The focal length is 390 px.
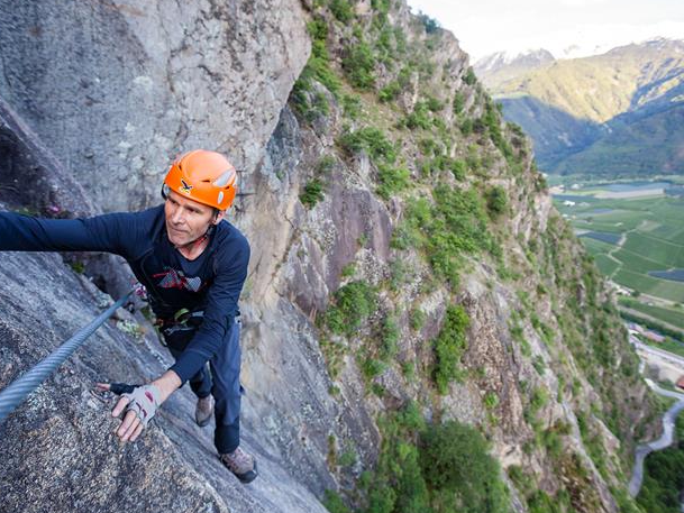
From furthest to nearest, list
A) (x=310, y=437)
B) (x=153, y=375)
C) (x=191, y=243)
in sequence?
1. (x=310, y=437)
2. (x=153, y=375)
3. (x=191, y=243)

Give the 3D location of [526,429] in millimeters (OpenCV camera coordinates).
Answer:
(8141, 7644, 17453)

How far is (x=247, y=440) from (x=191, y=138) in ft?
18.7

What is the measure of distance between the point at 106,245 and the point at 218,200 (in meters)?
0.86

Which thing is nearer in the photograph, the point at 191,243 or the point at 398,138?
the point at 191,243

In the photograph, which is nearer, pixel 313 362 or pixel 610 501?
pixel 313 362

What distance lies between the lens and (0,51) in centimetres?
531

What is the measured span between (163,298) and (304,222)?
9105mm

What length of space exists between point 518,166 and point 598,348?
21.5 meters

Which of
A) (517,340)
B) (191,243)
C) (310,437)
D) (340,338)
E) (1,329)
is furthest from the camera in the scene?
(517,340)

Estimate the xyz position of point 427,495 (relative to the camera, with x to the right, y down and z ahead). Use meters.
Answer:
(2.82, 7.91, 13.06)

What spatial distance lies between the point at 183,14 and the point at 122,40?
1.34 meters

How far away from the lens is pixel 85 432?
2.46 m

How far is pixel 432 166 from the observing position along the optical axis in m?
21.0

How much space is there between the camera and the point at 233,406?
4.12 m

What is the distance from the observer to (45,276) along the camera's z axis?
4.15m

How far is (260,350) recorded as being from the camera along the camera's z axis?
10.6 meters

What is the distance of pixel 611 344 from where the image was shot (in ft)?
135

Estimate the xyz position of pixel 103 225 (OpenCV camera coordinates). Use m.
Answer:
(-1.73, -0.23, 2.87)

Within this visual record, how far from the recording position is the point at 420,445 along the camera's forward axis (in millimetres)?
14053

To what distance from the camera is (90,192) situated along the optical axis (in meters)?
6.38

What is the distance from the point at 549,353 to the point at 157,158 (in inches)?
863

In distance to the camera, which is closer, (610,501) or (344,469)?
(344,469)
